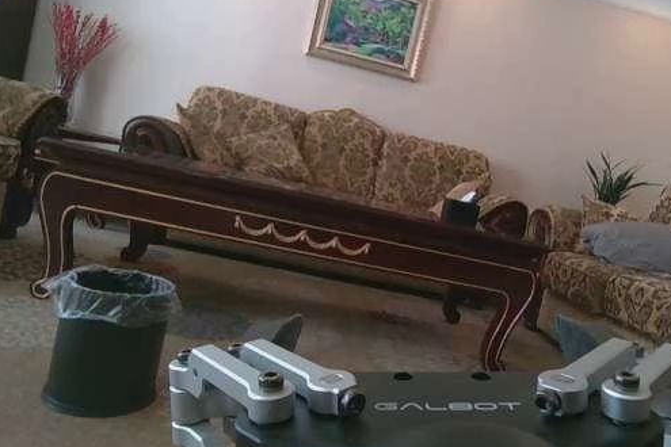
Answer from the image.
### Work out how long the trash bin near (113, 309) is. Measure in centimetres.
My estimate is 34.0 cm.

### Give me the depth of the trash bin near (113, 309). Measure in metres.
Depth: 1.075 m.

